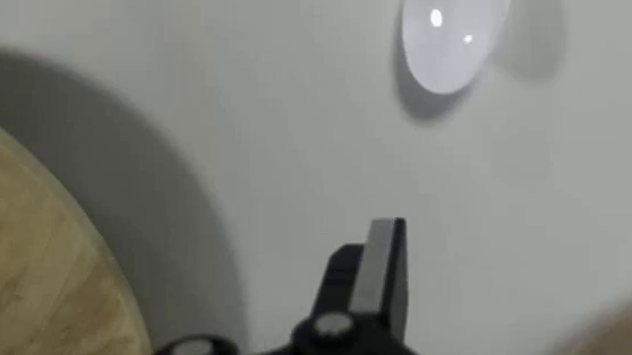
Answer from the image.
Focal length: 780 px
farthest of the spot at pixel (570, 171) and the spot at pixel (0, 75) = spot at pixel (0, 75)
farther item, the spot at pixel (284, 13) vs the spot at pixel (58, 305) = spot at pixel (58, 305)
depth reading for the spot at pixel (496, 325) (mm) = 305
